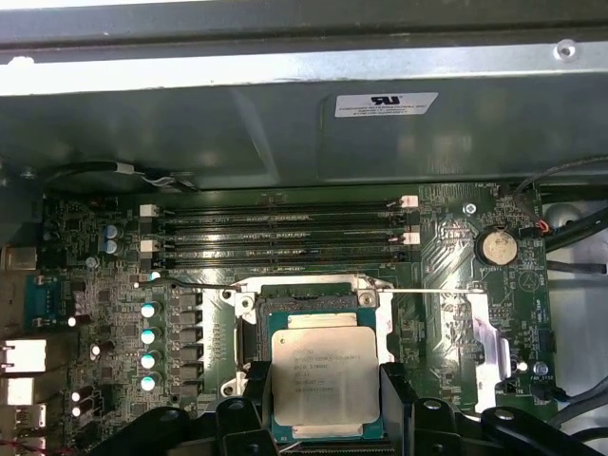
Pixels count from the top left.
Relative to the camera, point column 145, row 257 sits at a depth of 210 mm.
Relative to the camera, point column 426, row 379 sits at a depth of 218 mm.
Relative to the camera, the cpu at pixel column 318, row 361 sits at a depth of 154 mm.
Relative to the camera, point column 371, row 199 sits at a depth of 225 mm.
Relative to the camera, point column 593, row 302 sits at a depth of 233 mm.
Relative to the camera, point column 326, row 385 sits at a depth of 152 mm.
